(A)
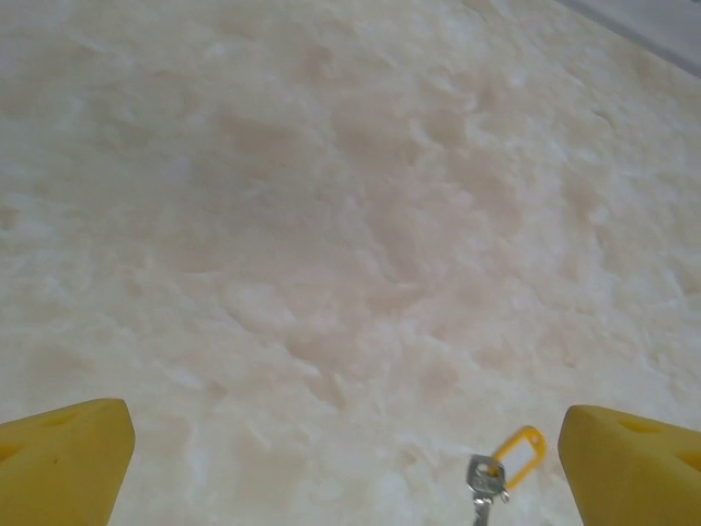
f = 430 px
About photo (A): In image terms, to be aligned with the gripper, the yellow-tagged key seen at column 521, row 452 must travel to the left.
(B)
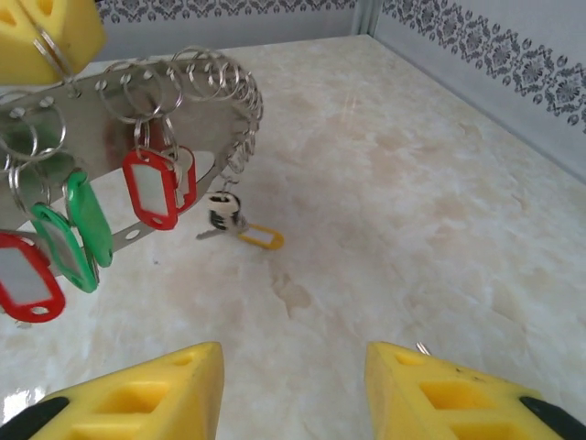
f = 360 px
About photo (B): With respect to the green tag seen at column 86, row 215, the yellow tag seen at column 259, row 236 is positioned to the right in the frame.
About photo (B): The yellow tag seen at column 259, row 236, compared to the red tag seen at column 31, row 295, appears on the right side in the image.
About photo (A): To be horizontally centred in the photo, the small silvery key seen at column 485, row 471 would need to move left.
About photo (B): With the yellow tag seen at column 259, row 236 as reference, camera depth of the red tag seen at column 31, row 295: closer.
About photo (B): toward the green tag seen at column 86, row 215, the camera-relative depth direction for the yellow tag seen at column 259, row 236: closer
